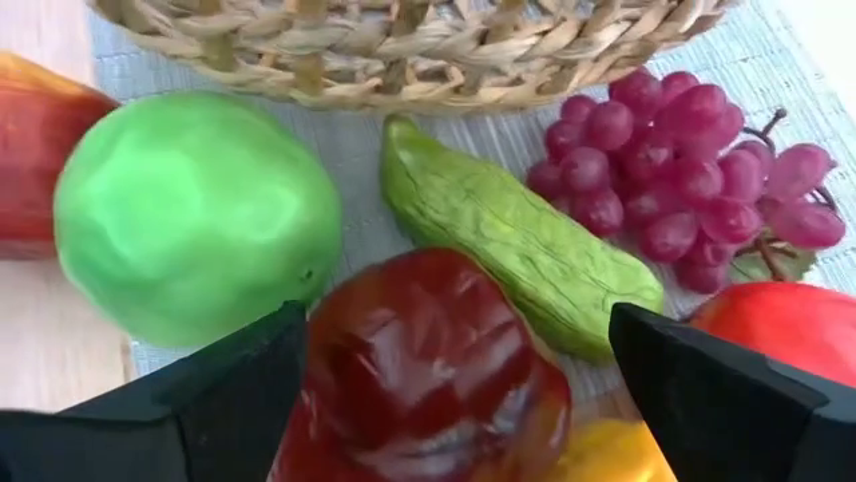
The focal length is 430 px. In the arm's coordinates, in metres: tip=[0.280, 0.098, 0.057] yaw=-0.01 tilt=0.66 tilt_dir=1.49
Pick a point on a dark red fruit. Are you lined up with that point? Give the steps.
Dark red fruit: at (421, 350)
Going straight down, the gripper lands at: (464, 319)
Error right in the image ≈ -0.012 m
Error up in the image ≈ -0.008 m
Image right, in the arm's axes = (cos(yaw), sin(yaw)) = (cos(-0.01), sin(-0.01)) = (1.000, -0.010)
Image up, in the arm's axes = (-sin(yaw), cos(yaw)) = (0.010, 1.000)
Move = error right × image right + error up × image up = -0.012 × (1.000, -0.010) + (-0.008) × (0.010, 1.000) = (-0.012, -0.008) m
New position = tip + move = (0.280, 0.098) + (-0.012, -0.008) = (0.268, 0.090) m
Distance to move = √((-0.012)² + (-0.008)²) = 0.014 m
Lined up (within 0.02 m)? 0.014 < 0.02, so yes
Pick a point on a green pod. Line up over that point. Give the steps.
Green pod: at (515, 234)
Going straight down, the gripper lands at: (464, 319)
Error right in the image ≈ 0.023 m
Error up in the image ≈ 0.033 m
Image right, in the arm's axes = (cos(yaw), sin(yaw)) = (cos(-0.01), sin(-0.01)) = (1.000, -0.010)
Image up, in the arm's axes = (-sin(yaw), cos(yaw)) = (0.010, 1.000)
Move = error right × image right + error up × image up = 0.023 × (1.000, -0.010) + 0.033 × (0.010, 1.000) = (0.023, 0.033) m
New position = tip + move = (0.280, 0.098) + (0.023, 0.033) = (0.303, 0.131) m
Distance to move = √(0.023² + 0.033²) = 0.040 m
Lined up before the move (within 0.02 m)? 0.040 ≥ 0.02, so no
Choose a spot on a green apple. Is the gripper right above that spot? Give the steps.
Green apple: at (194, 213)
Going straight down, the gripper lands at: (464, 319)
Error right in the image ≈ -0.069 m
Error up in the image ≈ 0.023 m
Image right, in the arm's axes = (cos(yaw), sin(yaw)) = (cos(-0.01), sin(-0.01)) = (1.000, -0.010)
Image up, in the arm's axes = (-sin(yaw), cos(yaw)) = (0.010, 1.000)
Move = error right × image right + error up × image up = -0.069 × (1.000, -0.010) + 0.023 × (0.010, 1.000) = (-0.069, 0.024) m
New position = tip + move = (0.280, 0.098) + (-0.069, 0.024) = (0.211, 0.122) m
Distance to move = √((-0.069)² + 0.024²) = 0.073 m
Lined up (within 0.02 m)? 0.073 ≥ 0.02, so no
